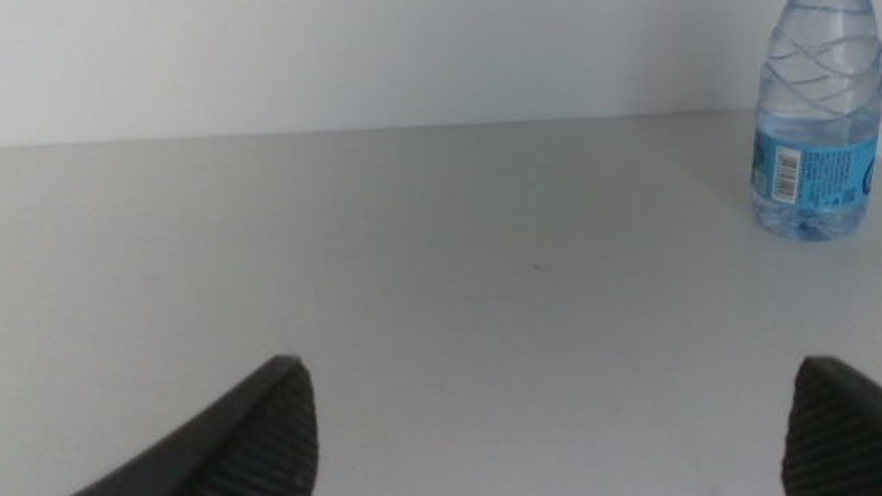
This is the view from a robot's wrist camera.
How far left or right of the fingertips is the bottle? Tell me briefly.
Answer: About 6.0 in to the right, I think.
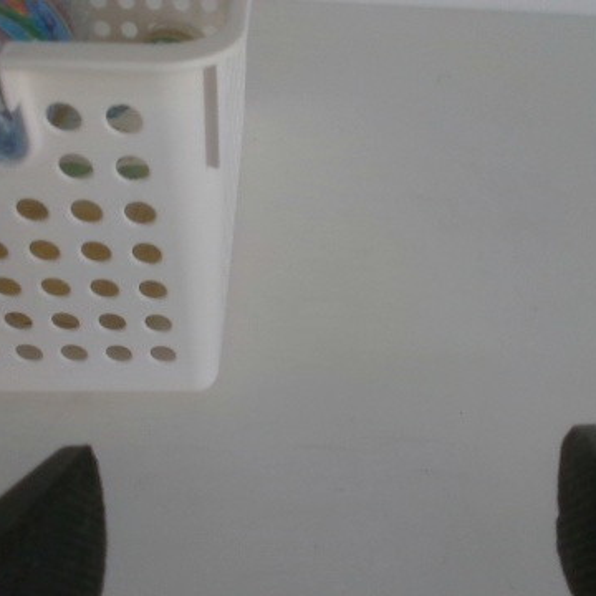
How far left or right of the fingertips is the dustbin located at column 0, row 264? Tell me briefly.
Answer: About 3.8 in to the left, I think.
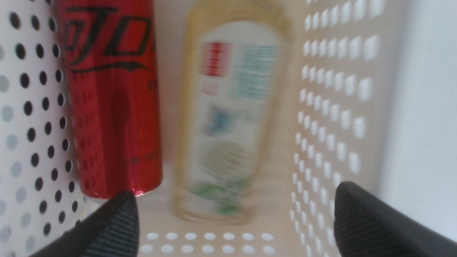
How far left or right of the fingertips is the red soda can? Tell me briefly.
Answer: About 2.9 in to the left, I think.
